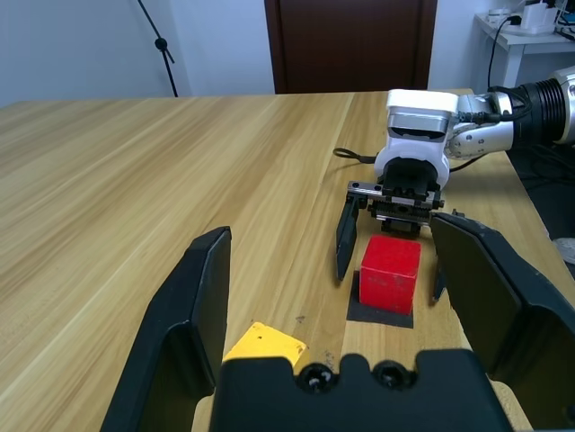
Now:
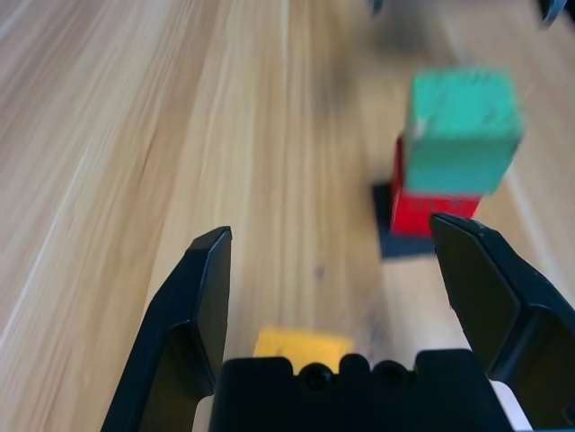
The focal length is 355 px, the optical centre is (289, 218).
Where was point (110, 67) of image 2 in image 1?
[200, 169]
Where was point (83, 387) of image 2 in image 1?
[118, 354]
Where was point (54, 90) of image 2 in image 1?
[159, 176]
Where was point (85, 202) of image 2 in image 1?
[157, 246]
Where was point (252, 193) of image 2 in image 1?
[270, 261]
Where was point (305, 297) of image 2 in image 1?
[286, 331]
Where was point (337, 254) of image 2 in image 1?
[317, 309]
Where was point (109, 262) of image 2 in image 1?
[160, 284]
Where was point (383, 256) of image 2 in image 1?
[349, 317]
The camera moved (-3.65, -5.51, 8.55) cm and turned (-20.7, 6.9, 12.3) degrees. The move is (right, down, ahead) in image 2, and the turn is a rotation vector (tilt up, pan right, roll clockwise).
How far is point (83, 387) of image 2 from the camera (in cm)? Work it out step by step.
Match in image 1: (118, 354)
Lens distortion: small
Without the rotation = (118, 354) rotated by (20.7, -6.9, -12.3) degrees = (99, 260)
Disparity in y = 260 - 387 = -127 px
Pixels from centre = 260 - 218 = 42 px
Depth = (focal length × move down - pixels from centre × move ahead) / disparity = (355 × (-5.51) - 42 × 8.55) / (-127) = (-1956.05 - 359.1) / (-127) = -2315.15 / (-127) = 18.2 cm
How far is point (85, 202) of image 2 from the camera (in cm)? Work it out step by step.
Match in image 1: (157, 246)
Lens distortion: small
Without the rotation = (157, 246) rotated by (20.7, -6.9, -12.3) degrees = (97, 149)
Disparity in y = 149 - 202 = -53 px
Pixels from centre = 149 - 218 = -69 px
Depth = (focal length × move down - pixels from centre × move ahead) / disparity = (355 × (-5.51) - (-69) × 8.55) / (-53) = (-1956.05 - (-589.95)) / (-53) = -1366.1 / (-53) = 25.8 cm
